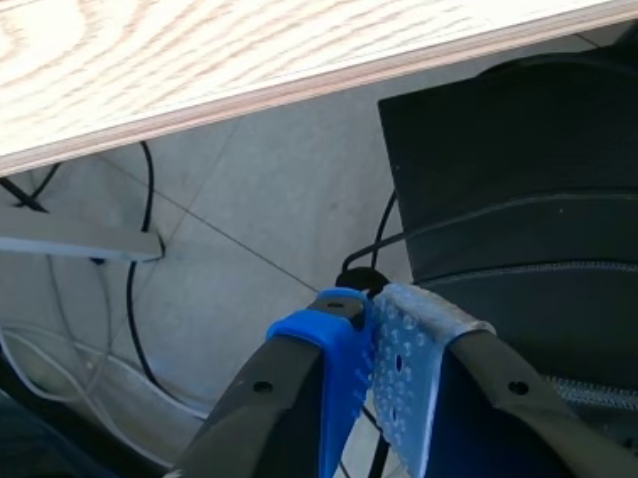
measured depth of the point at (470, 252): 0.368 m
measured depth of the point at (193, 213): 0.904 m
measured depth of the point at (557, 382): 0.329 m
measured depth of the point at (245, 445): 0.078 m
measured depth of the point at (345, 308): 0.119 m
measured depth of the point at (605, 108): 0.360 m
